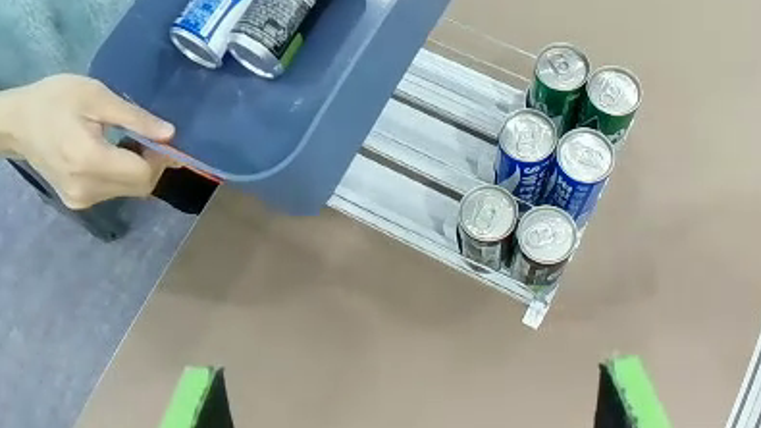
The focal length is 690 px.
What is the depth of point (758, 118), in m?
0.742
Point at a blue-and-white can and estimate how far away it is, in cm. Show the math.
Pixel: (586, 153)
Opposite edges: (556, 163), (603, 185)
Apparent span = √((603 - 556)² + (185 - 163)²) = 52 px
Real span ≈ 4.6 cm
Depth = focal length × real span / apparent span = 690 × 4.6 / 52 = 61.0 cm
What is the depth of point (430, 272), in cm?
69.8
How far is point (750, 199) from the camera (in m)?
0.704
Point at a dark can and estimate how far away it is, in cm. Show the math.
Pixel: (486, 211)
Opposite edges: (460, 222), (515, 231)
Apparent span = √((515 - 460)² + (231 - 222)²) = 56 px
Real span ≈ 4.7 cm
Depth = focal length × real span / apparent span = 690 × 4.7 / 56 = 57.9 cm
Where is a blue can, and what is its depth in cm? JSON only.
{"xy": [201, 33], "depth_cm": 54.0}
